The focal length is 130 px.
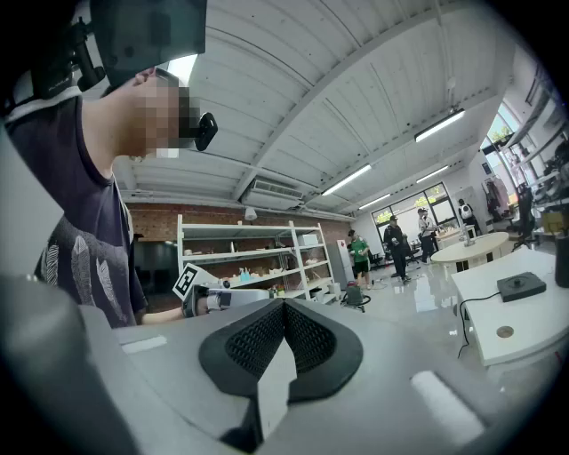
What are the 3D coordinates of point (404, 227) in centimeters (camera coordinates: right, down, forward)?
(462.5, -21.2, 423.7)

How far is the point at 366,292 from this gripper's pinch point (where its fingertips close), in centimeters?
379.4

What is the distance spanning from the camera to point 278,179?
2.55 m

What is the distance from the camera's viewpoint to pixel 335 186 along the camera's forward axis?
2.63 m

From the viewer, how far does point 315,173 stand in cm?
264.5

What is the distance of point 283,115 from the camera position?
136.9 centimetres

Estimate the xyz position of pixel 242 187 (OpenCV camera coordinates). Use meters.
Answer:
(-0.752, -0.795, 2.227)

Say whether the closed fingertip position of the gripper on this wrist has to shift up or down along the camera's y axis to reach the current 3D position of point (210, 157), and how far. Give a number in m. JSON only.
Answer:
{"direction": "up", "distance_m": 1.133}

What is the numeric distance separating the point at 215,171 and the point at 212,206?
2.637ft

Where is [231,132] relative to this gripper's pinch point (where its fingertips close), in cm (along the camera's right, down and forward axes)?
(-67.9, -132.9, 131.7)

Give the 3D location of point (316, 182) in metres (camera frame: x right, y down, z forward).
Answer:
(0.715, -1.158, 2.973)

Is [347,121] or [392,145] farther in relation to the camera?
[392,145]

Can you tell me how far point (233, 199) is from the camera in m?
2.57

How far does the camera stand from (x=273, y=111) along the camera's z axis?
1287 mm

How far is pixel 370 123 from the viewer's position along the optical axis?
1577 mm

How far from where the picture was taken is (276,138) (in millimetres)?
1517

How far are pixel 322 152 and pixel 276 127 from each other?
967 mm

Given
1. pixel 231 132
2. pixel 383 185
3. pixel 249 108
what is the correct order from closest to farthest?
pixel 249 108 < pixel 231 132 < pixel 383 185

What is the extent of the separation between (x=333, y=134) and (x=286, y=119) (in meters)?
0.84

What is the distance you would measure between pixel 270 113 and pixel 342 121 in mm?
1043

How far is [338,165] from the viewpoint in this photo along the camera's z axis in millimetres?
2515

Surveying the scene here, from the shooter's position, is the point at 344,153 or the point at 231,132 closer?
the point at 231,132

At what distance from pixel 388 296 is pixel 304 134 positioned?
3.39 meters

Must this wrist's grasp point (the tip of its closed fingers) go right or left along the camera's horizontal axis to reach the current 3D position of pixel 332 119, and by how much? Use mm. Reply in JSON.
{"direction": "right", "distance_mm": 660}

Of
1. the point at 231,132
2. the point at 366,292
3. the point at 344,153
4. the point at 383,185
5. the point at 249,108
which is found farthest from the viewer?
the point at 383,185

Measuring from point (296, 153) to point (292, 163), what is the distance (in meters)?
0.24

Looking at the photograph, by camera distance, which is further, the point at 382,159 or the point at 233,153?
the point at 382,159
